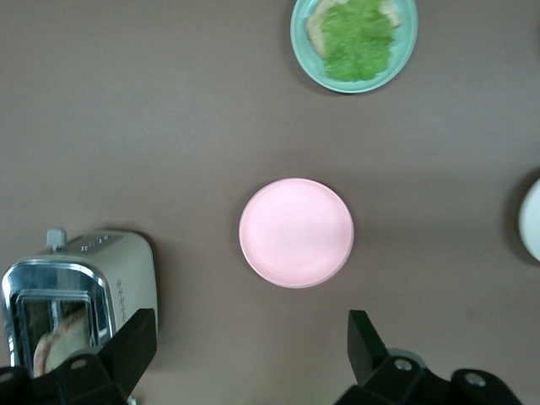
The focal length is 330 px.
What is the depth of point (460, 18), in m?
0.528
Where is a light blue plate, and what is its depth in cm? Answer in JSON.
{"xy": [402, 46], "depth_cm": 52.4}
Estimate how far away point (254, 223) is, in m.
0.588
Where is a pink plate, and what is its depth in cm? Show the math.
Location: (297, 229)
Edges: (239, 232), (353, 232)
Size in pixels = 353 - 239 = 114 px
Actual size ≈ 20.1 cm
Depth = focal length × actual size / size in pixels = 330 × 20.1 / 114 = 58.2 cm
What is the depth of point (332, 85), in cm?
53.8
